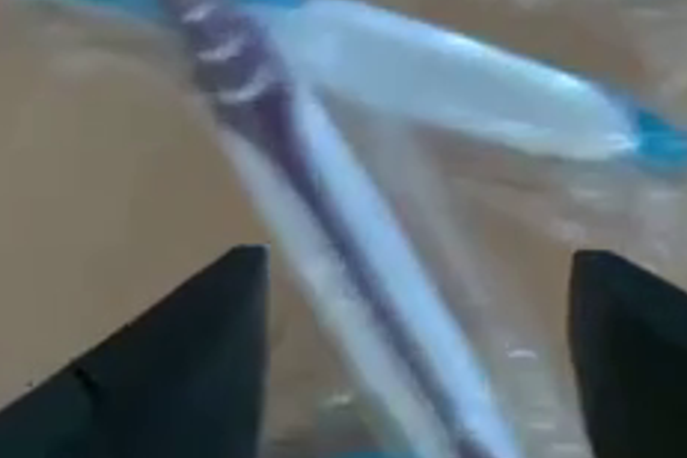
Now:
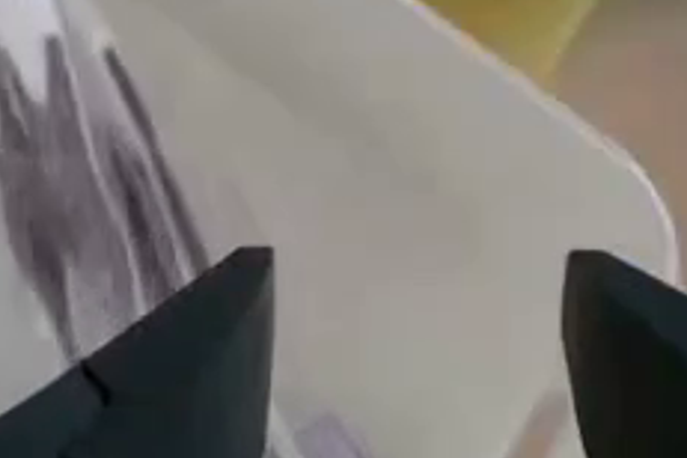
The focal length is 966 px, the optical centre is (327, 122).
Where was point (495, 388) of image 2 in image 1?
out of view
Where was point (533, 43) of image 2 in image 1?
out of view
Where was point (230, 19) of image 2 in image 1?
out of view
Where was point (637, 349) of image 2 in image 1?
on the gripper
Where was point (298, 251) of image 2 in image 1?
out of view
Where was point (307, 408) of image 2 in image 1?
out of view
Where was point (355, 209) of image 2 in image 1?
out of view
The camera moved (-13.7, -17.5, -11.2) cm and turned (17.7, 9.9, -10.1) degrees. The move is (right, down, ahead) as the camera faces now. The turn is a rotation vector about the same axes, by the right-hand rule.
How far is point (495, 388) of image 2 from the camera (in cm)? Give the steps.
In image 1: out of view, so can't triangulate
Depth by eye ≈ 25.3 cm
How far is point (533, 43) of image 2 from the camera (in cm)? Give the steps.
In image 1: out of view, so can't triangulate
Depth by eye ≈ 28.5 cm
